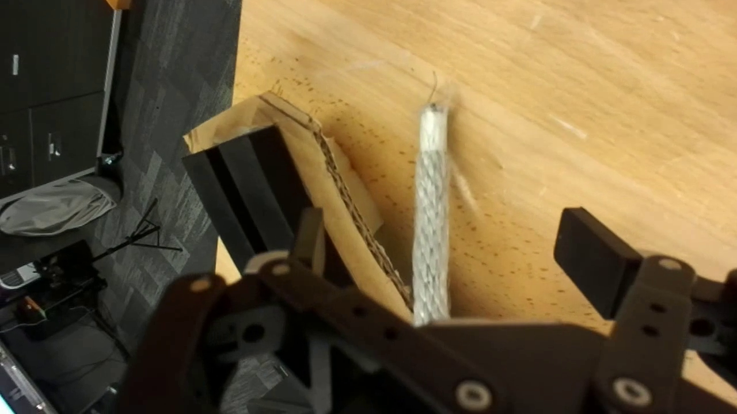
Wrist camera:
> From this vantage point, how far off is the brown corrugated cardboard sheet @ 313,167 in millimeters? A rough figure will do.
211 mm
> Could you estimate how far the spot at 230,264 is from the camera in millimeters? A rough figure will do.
391 mm
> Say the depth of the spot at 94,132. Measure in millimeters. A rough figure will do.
1995 mm
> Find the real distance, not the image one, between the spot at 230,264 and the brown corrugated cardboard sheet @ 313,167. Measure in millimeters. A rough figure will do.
218 mm
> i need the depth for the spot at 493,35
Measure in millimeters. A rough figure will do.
189 mm
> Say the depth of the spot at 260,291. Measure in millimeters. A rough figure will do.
111 mm
